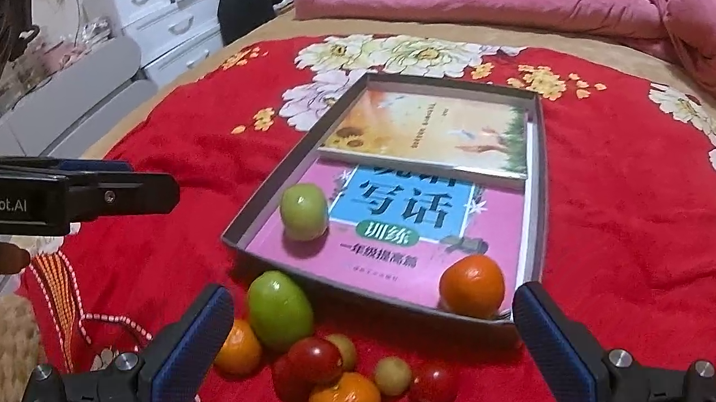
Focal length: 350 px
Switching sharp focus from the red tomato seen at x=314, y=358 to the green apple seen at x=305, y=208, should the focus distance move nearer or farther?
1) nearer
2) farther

2

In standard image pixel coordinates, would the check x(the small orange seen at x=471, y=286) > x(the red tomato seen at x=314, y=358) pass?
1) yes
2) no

1

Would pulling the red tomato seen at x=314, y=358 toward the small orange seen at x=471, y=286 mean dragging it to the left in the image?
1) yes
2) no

2

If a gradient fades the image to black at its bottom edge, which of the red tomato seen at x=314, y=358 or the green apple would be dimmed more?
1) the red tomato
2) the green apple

1

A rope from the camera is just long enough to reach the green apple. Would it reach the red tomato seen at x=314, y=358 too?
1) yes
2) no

1

